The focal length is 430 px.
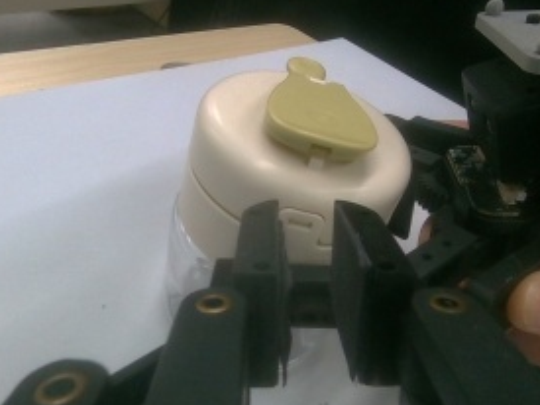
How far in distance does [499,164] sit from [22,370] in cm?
19.7

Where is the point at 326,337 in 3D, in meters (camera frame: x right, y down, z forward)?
(0.030, 0.071, 0.224)

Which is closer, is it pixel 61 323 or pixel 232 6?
pixel 61 323

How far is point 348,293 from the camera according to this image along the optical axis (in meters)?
0.087

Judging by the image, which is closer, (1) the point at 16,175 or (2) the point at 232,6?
(1) the point at 16,175

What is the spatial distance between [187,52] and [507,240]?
41.9 centimetres

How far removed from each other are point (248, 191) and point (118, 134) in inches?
8.11

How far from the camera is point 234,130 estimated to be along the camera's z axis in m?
0.133

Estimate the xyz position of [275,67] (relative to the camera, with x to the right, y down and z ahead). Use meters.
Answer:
(0.006, -0.142, 0.454)

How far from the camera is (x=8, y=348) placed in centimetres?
17.8

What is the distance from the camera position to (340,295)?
3.63 inches

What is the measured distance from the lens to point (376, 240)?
86mm

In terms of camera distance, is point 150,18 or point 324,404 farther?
point 150,18

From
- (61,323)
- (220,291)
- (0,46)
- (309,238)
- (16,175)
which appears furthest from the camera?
(0,46)

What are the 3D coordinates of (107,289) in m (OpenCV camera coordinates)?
(-0.081, 0.044, 0.211)

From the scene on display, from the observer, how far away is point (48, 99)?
0.313 meters

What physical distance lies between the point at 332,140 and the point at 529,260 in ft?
0.224

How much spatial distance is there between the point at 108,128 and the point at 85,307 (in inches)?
5.84

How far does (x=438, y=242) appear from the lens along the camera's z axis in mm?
141

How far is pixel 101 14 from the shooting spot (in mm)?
1983

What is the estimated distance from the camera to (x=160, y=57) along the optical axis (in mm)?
452

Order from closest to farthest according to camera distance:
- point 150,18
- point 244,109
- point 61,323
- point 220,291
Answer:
1. point 220,291
2. point 244,109
3. point 61,323
4. point 150,18

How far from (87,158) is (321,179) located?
0.202 m
